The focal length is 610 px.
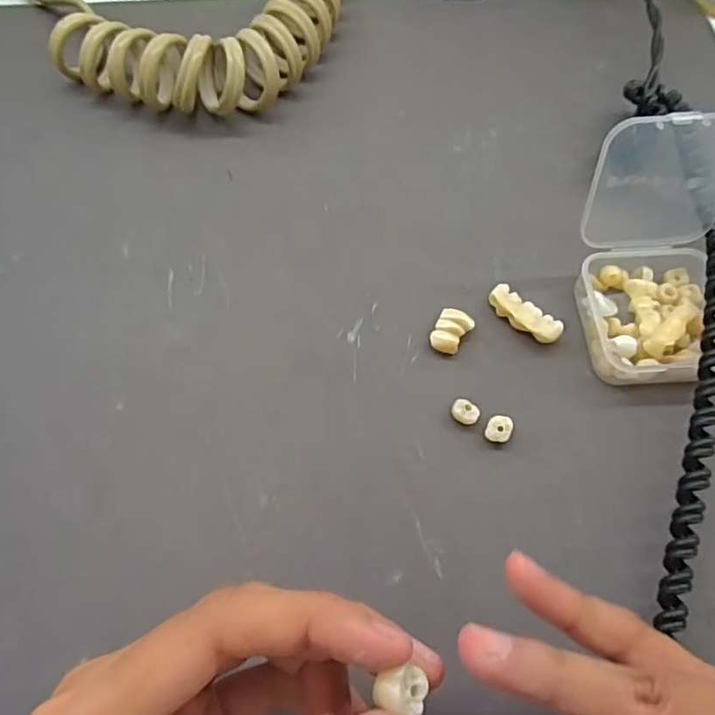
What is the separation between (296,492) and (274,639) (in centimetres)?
9.0

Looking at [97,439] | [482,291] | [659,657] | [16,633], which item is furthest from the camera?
[482,291]

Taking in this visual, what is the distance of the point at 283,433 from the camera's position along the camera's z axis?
0.776 feet

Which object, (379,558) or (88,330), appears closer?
(379,558)

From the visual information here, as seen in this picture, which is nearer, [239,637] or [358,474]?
[239,637]

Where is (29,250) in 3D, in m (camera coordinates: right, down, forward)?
(-0.146, -0.048, 0.271)

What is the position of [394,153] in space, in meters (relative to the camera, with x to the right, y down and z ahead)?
(0.019, -0.101, 0.298)

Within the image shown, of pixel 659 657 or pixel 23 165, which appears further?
pixel 23 165

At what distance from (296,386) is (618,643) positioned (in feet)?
0.459

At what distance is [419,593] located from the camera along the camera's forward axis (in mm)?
208

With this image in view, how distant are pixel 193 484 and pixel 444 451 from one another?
0.310ft

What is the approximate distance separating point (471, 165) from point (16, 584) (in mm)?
259

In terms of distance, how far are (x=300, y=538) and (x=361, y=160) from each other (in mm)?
180

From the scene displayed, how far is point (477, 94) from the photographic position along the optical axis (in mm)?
319

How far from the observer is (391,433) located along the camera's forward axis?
0.232 m

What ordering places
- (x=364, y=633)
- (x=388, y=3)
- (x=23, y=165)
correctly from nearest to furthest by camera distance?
(x=364, y=633), (x=23, y=165), (x=388, y=3)

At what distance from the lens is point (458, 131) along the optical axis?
0.306 m

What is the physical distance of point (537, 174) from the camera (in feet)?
0.959

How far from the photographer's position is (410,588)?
20.9 centimetres

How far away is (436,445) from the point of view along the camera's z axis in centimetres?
23.2

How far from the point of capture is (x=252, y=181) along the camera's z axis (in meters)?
0.290

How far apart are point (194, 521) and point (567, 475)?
5.49 inches

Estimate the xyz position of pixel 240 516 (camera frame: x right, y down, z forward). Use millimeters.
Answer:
(-42, 57, 223)
